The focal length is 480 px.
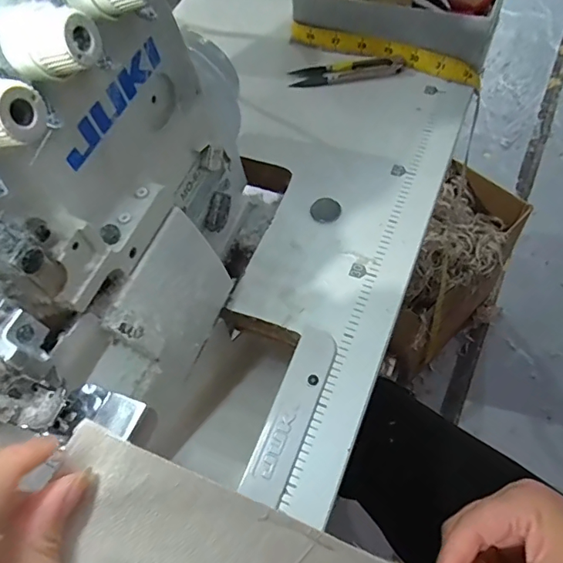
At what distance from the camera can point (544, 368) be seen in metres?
1.042

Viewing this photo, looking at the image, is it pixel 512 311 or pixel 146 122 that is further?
pixel 512 311

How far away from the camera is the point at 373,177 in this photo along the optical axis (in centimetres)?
37.8

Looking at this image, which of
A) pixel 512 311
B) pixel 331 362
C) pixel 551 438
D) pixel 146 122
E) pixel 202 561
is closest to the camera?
pixel 202 561

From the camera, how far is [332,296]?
1.081 ft

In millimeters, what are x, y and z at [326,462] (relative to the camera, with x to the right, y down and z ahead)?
(26, 105, 278)

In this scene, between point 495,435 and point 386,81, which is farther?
point 495,435

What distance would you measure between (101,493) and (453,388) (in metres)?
0.944

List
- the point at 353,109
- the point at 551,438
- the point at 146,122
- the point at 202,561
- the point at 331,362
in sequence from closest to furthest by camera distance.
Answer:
1. the point at 202,561
2. the point at 146,122
3. the point at 331,362
4. the point at 353,109
5. the point at 551,438

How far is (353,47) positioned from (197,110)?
0.749 ft

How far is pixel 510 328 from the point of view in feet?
3.559

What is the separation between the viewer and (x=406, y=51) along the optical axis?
1.393 ft

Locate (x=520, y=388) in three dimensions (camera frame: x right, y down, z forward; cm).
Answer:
(51.4, 22.9, 102.7)

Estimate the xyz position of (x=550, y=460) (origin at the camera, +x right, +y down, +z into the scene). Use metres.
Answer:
(0.537, 0.357, 0.957)

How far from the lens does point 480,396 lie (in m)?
1.013

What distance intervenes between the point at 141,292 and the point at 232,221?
0.121m

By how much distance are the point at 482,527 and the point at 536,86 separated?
1556 millimetres

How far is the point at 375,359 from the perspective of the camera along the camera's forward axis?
0.305 metres

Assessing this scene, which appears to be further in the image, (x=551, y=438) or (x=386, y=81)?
(x=551, y=438)

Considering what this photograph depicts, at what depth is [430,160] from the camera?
37.1 centimetres

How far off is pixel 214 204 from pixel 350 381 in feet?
0.483

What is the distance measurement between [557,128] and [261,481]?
149.5 cm

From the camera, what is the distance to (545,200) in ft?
4.109
